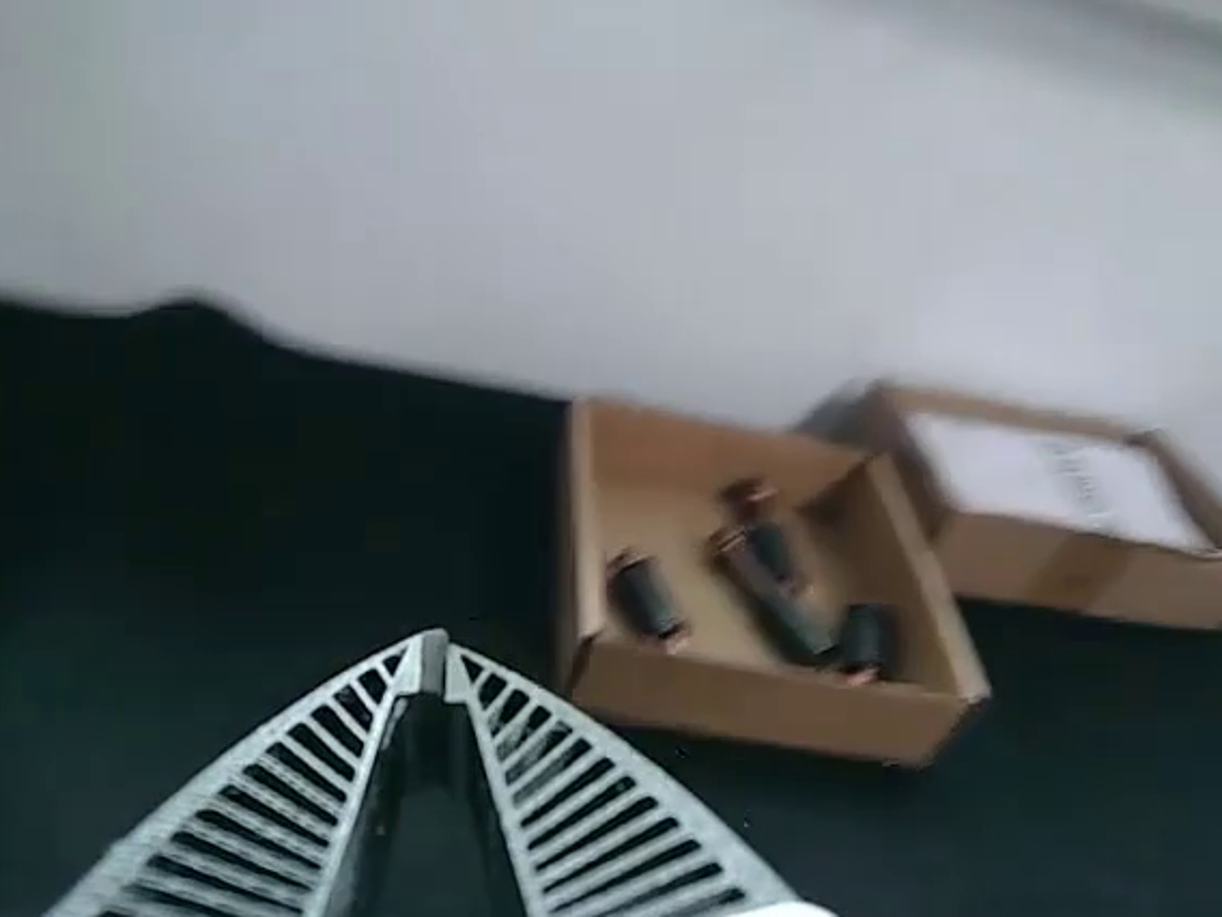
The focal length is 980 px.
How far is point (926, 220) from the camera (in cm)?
56.4
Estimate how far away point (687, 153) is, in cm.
53.6
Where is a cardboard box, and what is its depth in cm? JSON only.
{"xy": [646, 474], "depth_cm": 56.2}
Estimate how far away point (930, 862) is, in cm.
39.8
